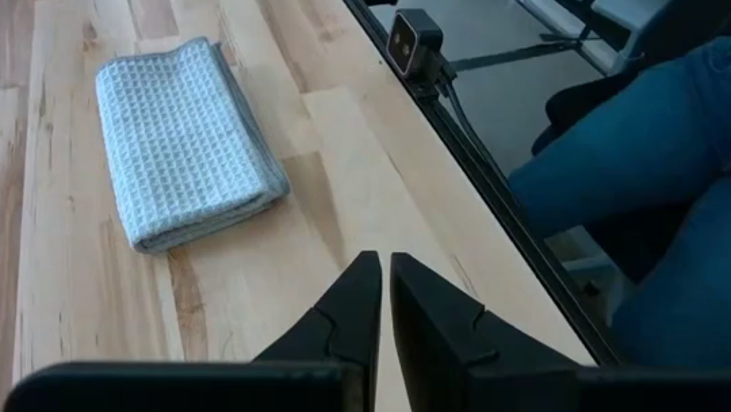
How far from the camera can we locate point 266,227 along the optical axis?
0.302m

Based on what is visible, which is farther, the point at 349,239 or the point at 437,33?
the point at 437,33

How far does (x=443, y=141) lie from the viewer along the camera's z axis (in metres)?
0.375

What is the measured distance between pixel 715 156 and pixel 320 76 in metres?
0.596

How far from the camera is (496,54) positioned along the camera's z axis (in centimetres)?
193.5

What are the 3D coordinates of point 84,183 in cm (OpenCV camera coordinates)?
(-20.3, -1.6, 30.6)

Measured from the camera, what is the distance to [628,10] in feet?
2.809

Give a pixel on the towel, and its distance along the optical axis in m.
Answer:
(184, 137), 0.317 m

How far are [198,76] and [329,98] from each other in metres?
0.113

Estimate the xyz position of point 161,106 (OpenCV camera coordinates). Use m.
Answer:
(-0.159, -0.078, 0.332)

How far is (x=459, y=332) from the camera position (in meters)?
0.067

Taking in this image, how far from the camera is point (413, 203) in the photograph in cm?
33.0

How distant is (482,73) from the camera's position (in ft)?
6.016

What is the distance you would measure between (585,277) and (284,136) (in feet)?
3.267

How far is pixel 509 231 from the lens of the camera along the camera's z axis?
0.326 m

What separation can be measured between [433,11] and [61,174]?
2.104 m

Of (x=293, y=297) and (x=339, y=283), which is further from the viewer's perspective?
(x=293, y=297)

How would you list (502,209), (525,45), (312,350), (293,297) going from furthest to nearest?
(525,45) → (502,209) → (293,297) → (312,350)
